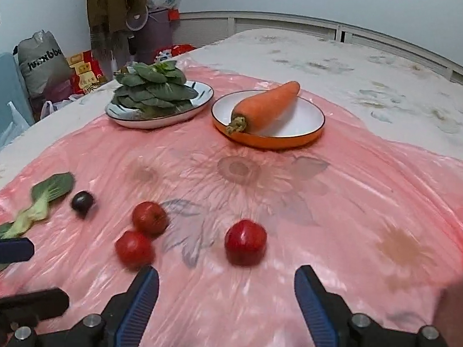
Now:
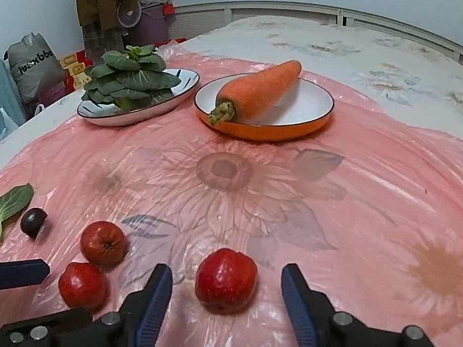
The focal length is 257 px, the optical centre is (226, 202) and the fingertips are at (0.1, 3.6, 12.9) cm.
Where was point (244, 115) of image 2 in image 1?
[253, 127]
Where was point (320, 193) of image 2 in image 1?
[310, 189]
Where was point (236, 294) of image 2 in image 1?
[254, 248]
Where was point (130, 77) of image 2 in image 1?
[159, 88]
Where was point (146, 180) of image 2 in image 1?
[179, 174]
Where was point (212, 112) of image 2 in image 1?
[230, 124]
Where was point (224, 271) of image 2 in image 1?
[246, 233]
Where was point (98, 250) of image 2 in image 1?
[149, 222]
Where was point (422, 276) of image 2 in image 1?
[385, 249]
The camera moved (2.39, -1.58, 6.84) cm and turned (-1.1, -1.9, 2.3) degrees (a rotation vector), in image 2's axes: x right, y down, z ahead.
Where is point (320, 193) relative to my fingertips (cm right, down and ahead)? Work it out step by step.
Match in image 1: (310, 189)
Lens distortion: small
Corrected for the turn = (310, 189) rotated by (1.1, 1.9, -2.3) degrees = (319, 180)
Disparity in y = 180 - 193 = -13 px
Pixels from centre = 180 - 202 = -22 px
Depth = (focal length * move down - pixels from centre * move ahead) / disparity = (257 * (-1.58) - (-22) * 6.84) / (-13) = (-406.06 - (-150.48)) / (-13) = -255.58 / (-13) = 19.7 cm
Right of the camera ≈ 7.6 cm
Down from the camera ≈ -0.7 cm
Offset = (right, down, depth) - fingertips = (7.6, -0.7, 19.7) - (0.1, 3.6, 12.9) = (7.5, -4.3, 6.8) cm
If I closed now, would that point be between the fingertips? no
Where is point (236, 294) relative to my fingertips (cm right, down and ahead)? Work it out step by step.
Match in image 1: (254, 248)
Lens distortion: small
Corrected for the turn = (254, 248) rotated by (1.1, 1.9, -2.3) degrees = (264, 242)
Disparity in y = 242 - 294 = -52 px
Pixels from centre = 242 - 202 = 40 px
Depth = (focal length * move down - pixels from centre * move ahead) / disparity = (257 * (-1.58) - 40 * 6.84) / (-52) = (-406.06 - 273.6) / (-52) = -679.66 / (-52) = 13.1 cm
Right of the camera ≈ 0.5 cm
Down from the camera ≈ 5.0 cm
Offset = (right, down, depth) - fingertips = (0.5, 5.0, 13.1) - (0.1, 3.6, 12.9) = (0.4, 1.4, 0.2) cm
If I closed now, would that point be between the fingertips? maybe
